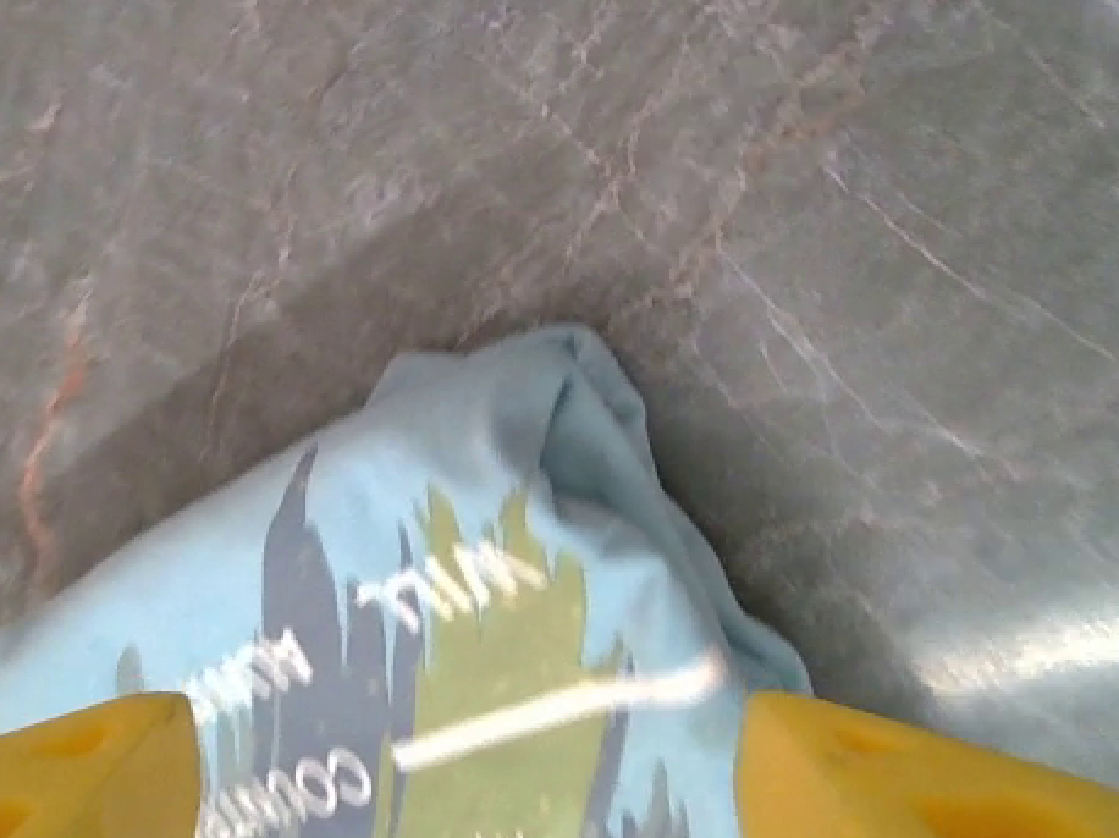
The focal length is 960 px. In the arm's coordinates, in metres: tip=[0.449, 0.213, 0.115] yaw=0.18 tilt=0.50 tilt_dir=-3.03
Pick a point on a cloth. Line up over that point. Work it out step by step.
Cloth: at (467, 660)
Going straight down, the gripper lands at: (722, 386)
Error right in the image ~ -0.032 m
Error up in the image ~ -0.050 m
Image right, in the arm's axes = (cos(yaw), sin(yaw)) = (cos(0.18), sin(0.18)) = (0.984, 0.179)
Image up, in the arm's axes = (-sin(yaw), cos(yaw)) = (-0.179, 0.984)
Move = error right * image right + error up * image up = -0.032 * (0.984, 0.179) + (-0.050) * (-0.179, 0.984) = (-0.023, -0.055) m
Goal = tip + move = (0.449, 0.213) + (-0.023, -0.055) = (0.426, 0.158) m
Length of the move = sqrt((-0.023)**2 + (-0.055)**2) = 0.060 m
Lined up already (within 0.02 m)? 0.060 >= 0.02, so no
